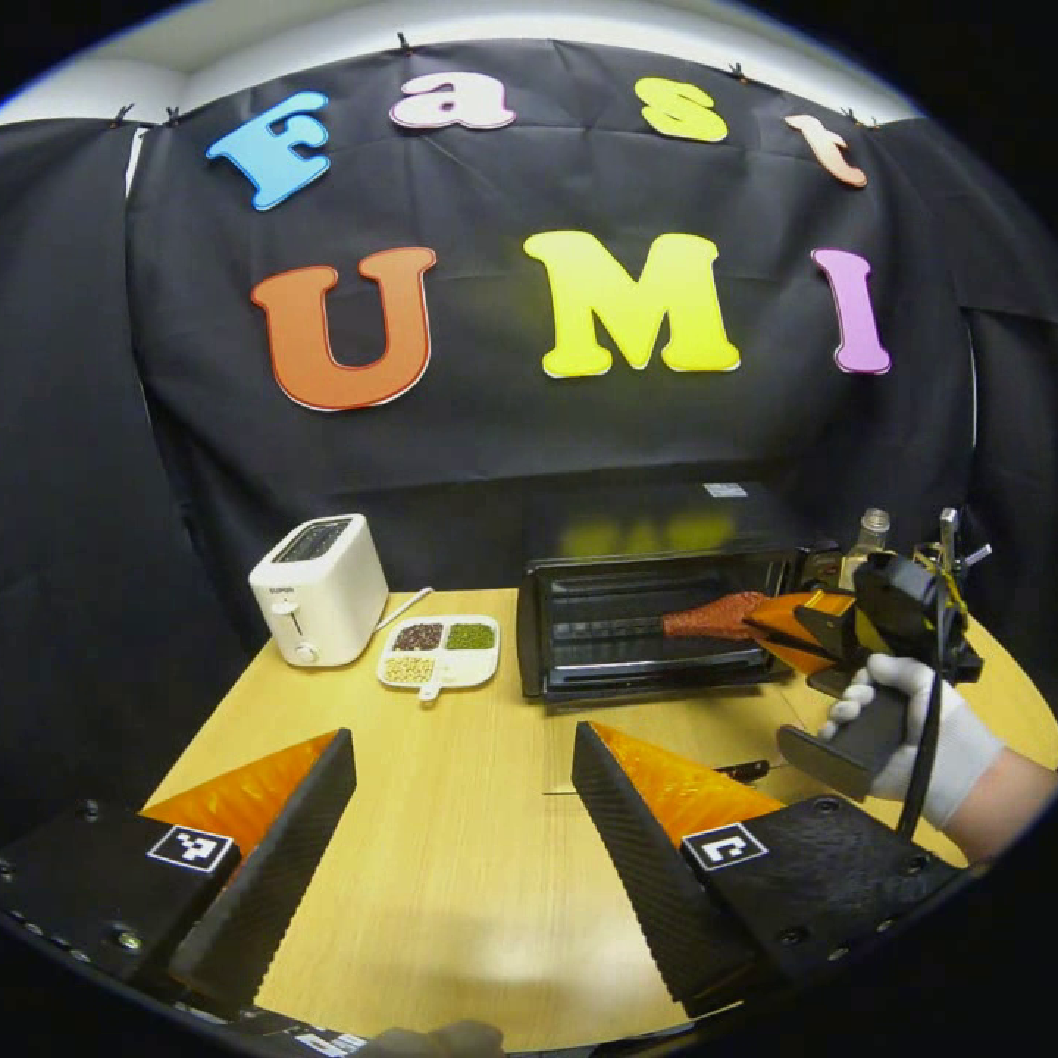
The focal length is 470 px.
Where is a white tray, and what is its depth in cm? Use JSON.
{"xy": [445, 666], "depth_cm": 54.6}
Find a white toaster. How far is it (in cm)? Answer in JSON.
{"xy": [321, 589], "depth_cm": 51.2}
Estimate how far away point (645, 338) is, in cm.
63.7
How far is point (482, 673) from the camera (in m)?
0.53
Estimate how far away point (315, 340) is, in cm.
62.9
